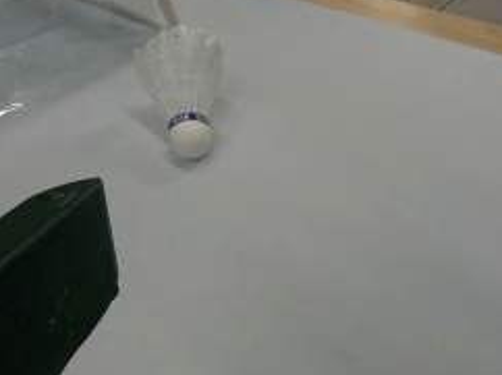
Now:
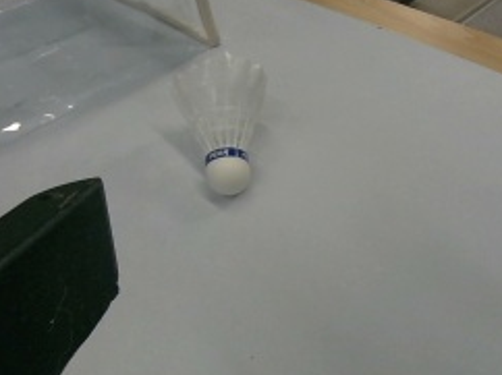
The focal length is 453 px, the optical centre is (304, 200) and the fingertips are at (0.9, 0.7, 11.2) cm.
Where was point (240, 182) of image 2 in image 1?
[203, 146]
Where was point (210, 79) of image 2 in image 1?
[167, 52]
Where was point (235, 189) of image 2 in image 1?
[198, 152]
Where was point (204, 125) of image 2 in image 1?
[165, 94]
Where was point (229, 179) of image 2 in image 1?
[191, 142]
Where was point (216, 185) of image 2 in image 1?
[179, 149]
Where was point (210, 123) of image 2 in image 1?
[170, 92]
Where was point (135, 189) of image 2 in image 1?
[104, 161]
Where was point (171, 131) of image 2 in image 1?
[136, 110]
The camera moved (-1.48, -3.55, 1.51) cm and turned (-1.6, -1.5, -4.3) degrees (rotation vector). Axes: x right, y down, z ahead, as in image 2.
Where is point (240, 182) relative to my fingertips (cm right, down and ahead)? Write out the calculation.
Same point in image 1: (203, 146)
Lens distortion: small
With the camera's turn undone = (203, 146) rotated by (1.6, 1.5, 4.3) degrees = (220, 126)
Disparity in y = 126 − 182 = -56 px
Pixels from centre = 126 − 200 = -74 px
Depth = (focal length × move down − pixels from centre × move ahead) ÷ disparity = (453 × (-3.55) − (-74) × 1.51) ÷ (-56) = (-1608.15 − (-111.74)) ÷ (-56) = -1496.41 ÷ (-56) = 26.7 cm
Right of the camera = (x − centre x) × depth ÷ focal length = (240 − 304) × 26.7 ÷ 453 = -3.8 cm
Down from the camera = (y − centre y) × depth ÷ focal length = (182 − 200) × 26.7 ÷ 453 = -1.1 cm
Offset = (right, down, depth) − fingertips = (-3.8, -1.1, 26.7) − (0.9, 0.7, 11.2) = (-4.7, -1.8, 15.5) cm
If I closed now, would that point be between the fingertips? no
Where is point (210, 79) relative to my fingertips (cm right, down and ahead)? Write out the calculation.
Same point in image 1: (167, 52)
Lens distortion: small
With the camera's turn undone = (167, 52) rotated by (1.6, 1.5, 4.3) degrees = (191, 30)
Disparity in y = 30 − 79 = -49 px
Pixels from centre = 30 − 200 = -170 px
Depth = (focal length × move down − pixels from centre × move ahead) ÷ disparity = (453 × (-3.55) − (-170) × 1.51) ÷ (-49) = (-1608.15 − (-256.7)) ÷ (-49) = -1351.45 ÷ (-49) = 27.6 cm
Right of the camera = (x − centre x) × depth ÷ focal length = (210 − 304) × 27.6 ÷ 453 = -5.7 cm
Down from the camera = (y − centre y) × depth ÷ focal length = (79 − 200) × 27.6 ÷ 453 = -7.4 cm
Offset = (right, down, depth) − fingertips = (-5.7, -7.4, 27.6) − (0.9, 0.7, 11.2) = (-6.6, -8.1, 16.4) cm
If I closed now, would that point be between the fingertips? no
